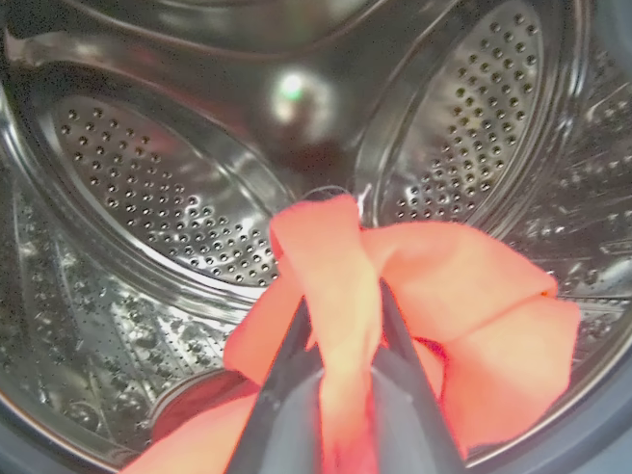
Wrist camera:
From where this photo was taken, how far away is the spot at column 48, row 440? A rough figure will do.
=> 228 mm.
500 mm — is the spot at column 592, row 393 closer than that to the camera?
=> Yes.
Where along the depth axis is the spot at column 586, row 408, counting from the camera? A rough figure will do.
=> 254 mm.
